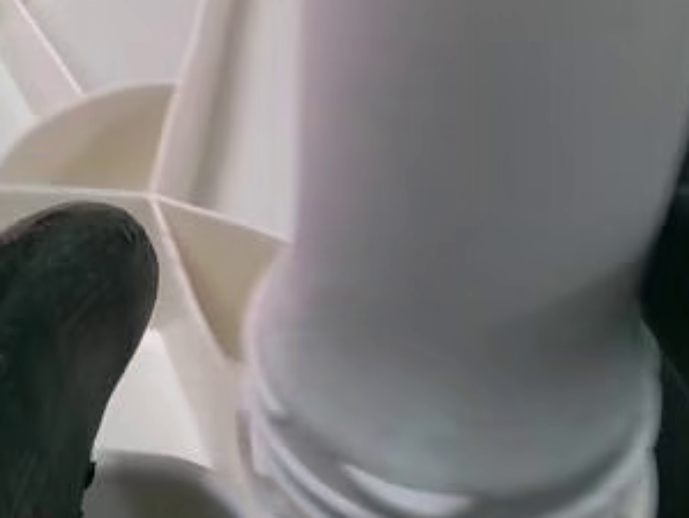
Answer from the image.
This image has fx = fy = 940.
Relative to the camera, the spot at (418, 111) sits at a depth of 0.070 m.
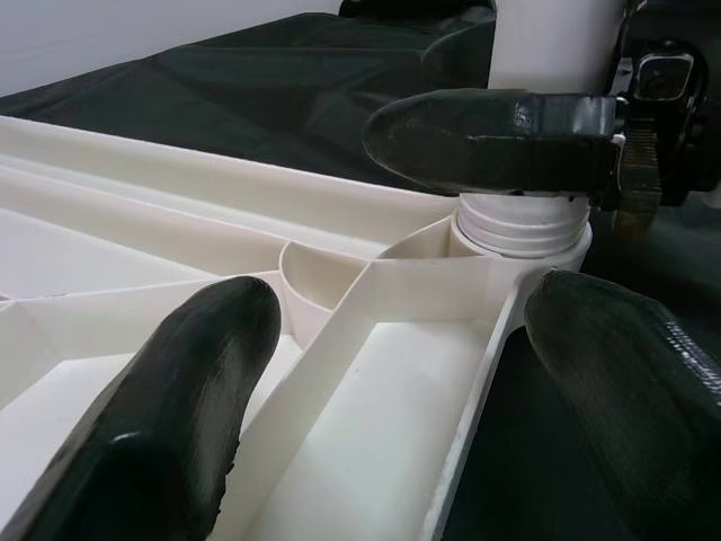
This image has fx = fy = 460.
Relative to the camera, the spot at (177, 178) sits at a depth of 0.225 m.
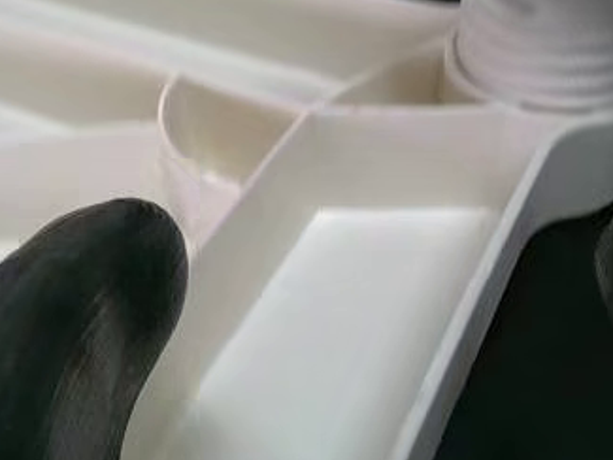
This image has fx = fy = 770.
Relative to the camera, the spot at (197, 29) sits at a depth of 0.205 m.
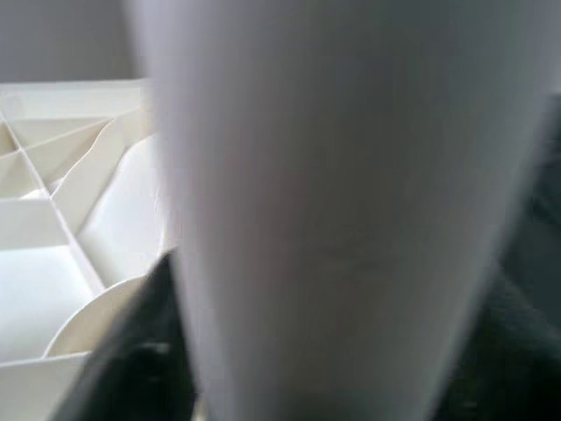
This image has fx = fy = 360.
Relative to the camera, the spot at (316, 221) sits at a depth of 0.050 m.
